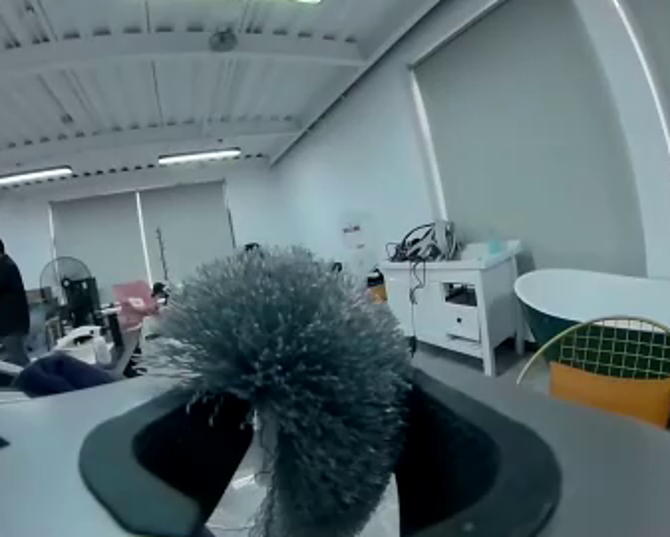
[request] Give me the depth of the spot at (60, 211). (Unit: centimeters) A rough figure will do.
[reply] 316 cm
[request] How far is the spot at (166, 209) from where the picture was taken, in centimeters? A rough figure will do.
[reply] 380 cm
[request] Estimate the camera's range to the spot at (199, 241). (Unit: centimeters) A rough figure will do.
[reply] 401 cm
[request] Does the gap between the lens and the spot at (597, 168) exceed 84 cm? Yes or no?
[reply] yes
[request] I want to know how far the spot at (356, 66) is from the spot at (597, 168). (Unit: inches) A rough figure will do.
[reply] 87 in
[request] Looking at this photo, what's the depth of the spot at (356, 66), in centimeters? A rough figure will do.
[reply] 247 cm
